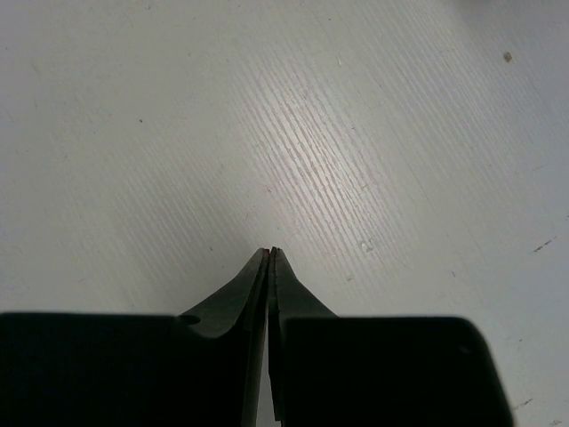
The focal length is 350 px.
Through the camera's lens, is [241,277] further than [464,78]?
No

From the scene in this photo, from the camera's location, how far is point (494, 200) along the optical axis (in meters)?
0.227

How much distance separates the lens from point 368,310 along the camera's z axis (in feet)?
0.738

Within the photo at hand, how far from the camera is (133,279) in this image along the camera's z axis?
0.729 feet

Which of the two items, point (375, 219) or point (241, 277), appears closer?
point (241, 277)

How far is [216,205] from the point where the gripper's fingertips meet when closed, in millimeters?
87

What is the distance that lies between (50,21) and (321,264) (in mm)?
236

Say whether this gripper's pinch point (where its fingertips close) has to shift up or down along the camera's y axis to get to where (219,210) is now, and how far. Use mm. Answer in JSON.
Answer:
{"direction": "up", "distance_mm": 22}

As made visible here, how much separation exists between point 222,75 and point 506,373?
10.60 inches

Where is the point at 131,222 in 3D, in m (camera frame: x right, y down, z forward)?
(-0.099, 0.003, 0.223)

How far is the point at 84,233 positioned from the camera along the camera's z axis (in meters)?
0.222

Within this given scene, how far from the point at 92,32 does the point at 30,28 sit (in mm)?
39

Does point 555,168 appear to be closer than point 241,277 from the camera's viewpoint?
No

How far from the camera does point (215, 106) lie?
0.737 feet

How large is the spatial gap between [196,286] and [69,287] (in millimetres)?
82

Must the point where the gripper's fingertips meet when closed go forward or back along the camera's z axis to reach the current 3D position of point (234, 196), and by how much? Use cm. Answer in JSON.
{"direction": "forward", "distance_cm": 7.5}

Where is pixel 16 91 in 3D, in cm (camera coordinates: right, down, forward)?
(-17.3, -8.2, 22.3)

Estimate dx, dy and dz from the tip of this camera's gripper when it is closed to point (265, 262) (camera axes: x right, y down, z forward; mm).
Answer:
(-1, 0, -19)

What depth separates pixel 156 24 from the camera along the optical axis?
0.225m

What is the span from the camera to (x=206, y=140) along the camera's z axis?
0.224 meters

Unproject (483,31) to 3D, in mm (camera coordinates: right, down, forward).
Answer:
(132, -124, 228)

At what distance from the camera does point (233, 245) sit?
22.4 centimetres

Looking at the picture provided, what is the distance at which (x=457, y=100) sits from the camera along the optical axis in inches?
8.96

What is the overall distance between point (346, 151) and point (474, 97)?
9.3cm

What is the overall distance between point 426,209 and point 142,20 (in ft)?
0.730
